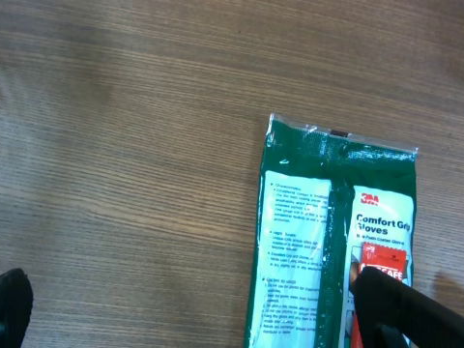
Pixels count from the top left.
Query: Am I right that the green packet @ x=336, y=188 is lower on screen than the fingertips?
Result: no
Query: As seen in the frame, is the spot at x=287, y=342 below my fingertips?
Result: yes
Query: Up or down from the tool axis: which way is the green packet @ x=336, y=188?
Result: down
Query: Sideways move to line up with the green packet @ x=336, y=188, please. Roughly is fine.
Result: 11 centimeters right
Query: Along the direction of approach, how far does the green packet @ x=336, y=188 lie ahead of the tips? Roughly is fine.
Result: 14 centimeters
